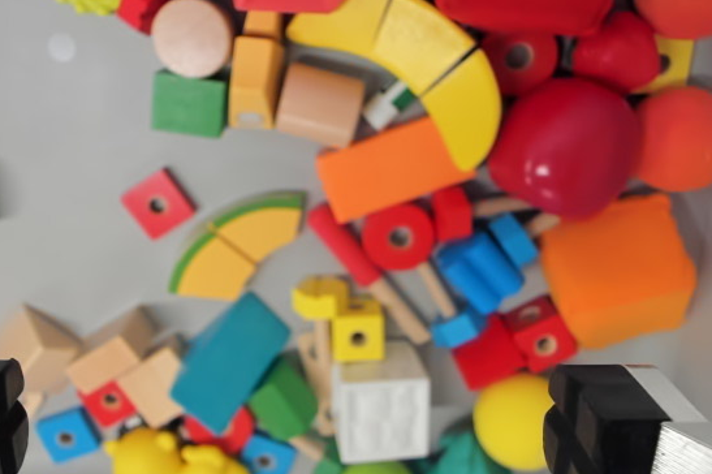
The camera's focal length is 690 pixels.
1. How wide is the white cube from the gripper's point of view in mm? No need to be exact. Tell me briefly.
I'd say 58 mm.
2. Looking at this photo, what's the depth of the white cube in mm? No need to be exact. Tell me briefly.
About 413 mm from the camera.
